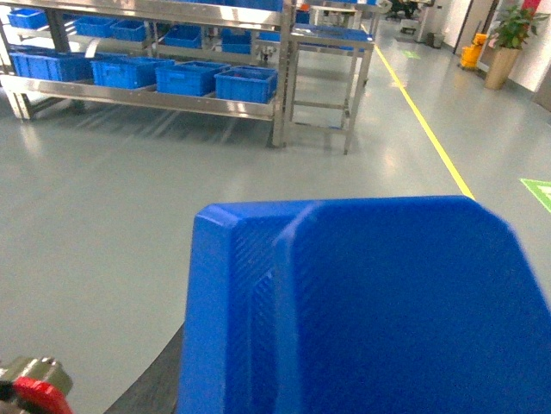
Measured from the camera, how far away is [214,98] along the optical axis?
227.3 centimetres

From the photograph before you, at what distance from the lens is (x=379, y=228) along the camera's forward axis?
64 millimetres

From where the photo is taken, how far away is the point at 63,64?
2261 mm

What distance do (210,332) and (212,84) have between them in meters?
2.623

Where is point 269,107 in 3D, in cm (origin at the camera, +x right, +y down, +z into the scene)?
(-8.8, -71.0, 227.8)

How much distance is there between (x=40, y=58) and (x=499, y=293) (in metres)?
2.884

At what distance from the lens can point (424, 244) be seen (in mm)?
66

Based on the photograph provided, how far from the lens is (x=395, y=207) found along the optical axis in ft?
0.218

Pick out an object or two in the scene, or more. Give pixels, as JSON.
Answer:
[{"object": "bottom shelf", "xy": [147, 97]}]

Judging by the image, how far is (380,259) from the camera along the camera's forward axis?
63mm

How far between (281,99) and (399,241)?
2.436m

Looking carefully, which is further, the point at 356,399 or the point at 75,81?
the point at 75,81

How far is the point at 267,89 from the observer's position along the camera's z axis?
7.499 ft

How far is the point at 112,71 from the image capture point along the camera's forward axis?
229.5cm

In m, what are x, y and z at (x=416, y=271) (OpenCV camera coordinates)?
(0.025, 0.010, 0.065)

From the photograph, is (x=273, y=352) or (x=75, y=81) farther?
(x=75, y=81)

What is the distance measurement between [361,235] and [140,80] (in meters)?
2.705
